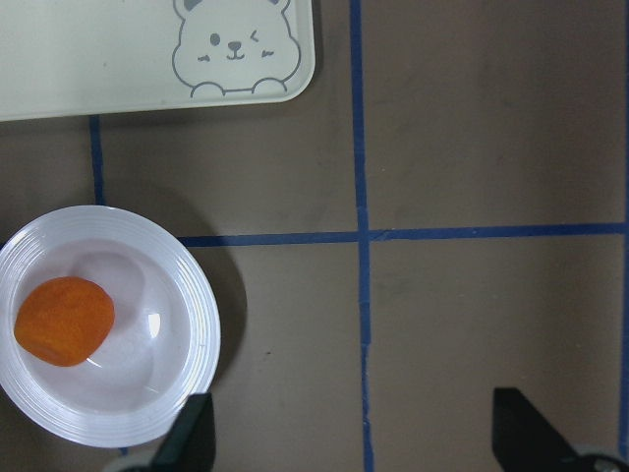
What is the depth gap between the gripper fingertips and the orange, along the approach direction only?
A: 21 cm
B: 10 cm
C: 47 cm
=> A
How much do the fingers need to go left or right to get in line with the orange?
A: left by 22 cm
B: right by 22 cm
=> A
